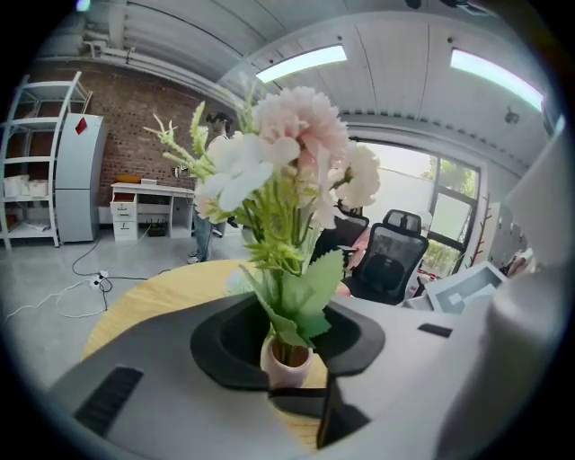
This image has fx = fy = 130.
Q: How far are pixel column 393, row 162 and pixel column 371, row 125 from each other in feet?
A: 2.7
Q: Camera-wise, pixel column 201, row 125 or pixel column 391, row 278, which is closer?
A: pixel column 391, row 278
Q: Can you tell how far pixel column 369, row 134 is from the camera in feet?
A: 6.8
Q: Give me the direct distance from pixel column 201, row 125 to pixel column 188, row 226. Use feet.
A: 6.0
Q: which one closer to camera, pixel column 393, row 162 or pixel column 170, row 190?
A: pixel column 170, row 190
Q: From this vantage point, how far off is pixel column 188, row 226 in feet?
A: 6.3
